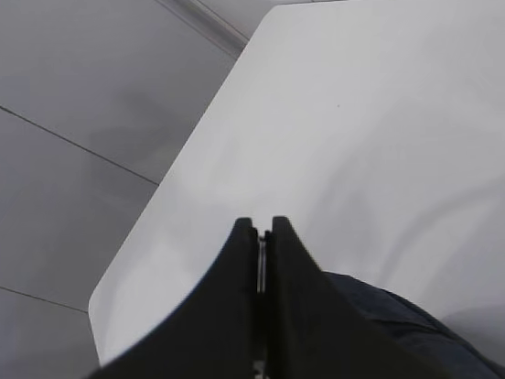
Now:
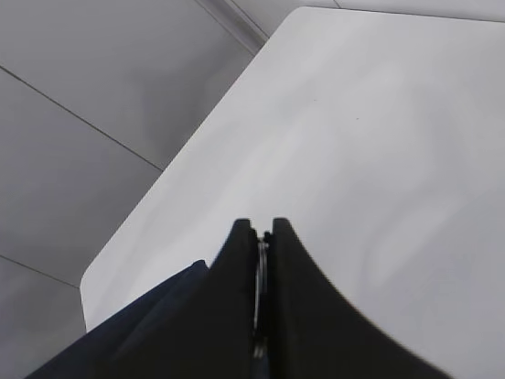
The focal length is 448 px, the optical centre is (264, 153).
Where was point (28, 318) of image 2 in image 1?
[41, 348]
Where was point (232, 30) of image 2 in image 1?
[214, 38]
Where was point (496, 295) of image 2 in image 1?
[489, 264]
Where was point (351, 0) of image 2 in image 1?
out of view
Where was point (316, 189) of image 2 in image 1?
[306, 183]
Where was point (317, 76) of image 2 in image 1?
[298, 71]
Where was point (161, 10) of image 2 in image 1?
[140, 26]
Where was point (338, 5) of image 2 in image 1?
out of view
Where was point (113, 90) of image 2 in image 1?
[102, 110]
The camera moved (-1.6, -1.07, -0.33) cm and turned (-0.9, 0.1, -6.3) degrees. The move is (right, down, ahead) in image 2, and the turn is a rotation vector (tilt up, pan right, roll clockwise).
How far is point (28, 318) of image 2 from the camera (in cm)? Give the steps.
In image 1: (41, 348)
Lens distortion: small
Corrected for the turn = (41, 348) rotated by (0.9, -0.1, 6.3) degrees = (22, 314)
Shift in x = 22 - 28 = -6 px, too small to triangulate
Estimated depth ~ 138.3 cm
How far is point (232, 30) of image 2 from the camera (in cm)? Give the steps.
In image 1: (214, 38)
Lens distortion: small
Corrected for the turn = (214, 38) rotated by (0.9, -0.1, 6.3) degrees = (226, 26)
Shift in x = 226 - 232 = -6 px, too small to triangulate
Estimated depth ~ 115.7 cm
